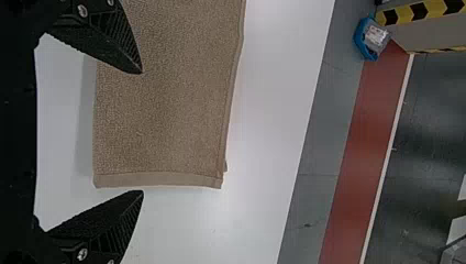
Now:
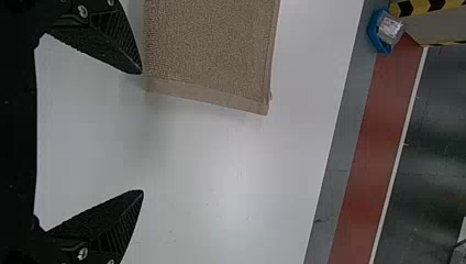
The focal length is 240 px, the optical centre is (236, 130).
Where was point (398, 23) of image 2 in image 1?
[383, 31]
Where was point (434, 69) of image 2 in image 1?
[421, 76]
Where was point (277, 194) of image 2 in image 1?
[240, 206]
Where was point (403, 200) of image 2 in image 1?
[392, 204]
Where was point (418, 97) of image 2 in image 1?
[405, 102]
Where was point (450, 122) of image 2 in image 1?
[437, 127]
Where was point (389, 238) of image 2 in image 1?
[378, 241]
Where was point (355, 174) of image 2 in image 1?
[343, 178]
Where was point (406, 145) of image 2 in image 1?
[394, 150]
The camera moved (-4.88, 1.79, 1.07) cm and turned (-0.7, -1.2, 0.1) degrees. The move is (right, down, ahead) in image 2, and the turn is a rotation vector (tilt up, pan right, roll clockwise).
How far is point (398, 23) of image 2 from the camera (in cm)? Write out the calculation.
Same point in image 1: (383, 31)
Lens distortion: small
Without the rotation = (383, 31) rotated by (0.7, 1.2, -0.1) degrees = (391, 26)
Shift in x = 391 - 398 = -7 px, too small to triangulate
Estimated depth: about 176.5 cm
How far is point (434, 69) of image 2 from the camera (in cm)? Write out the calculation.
Same point in image 1: (421, 76)
Lens distortion: small
Without the rotation = (421, 76) rotated by (0.7, 1.2, -0.1) degrees = (430, 72)
Shift in x = 430 - 434 = -4 px, too small to triangulate
Estimated depth: about 271.0 cm
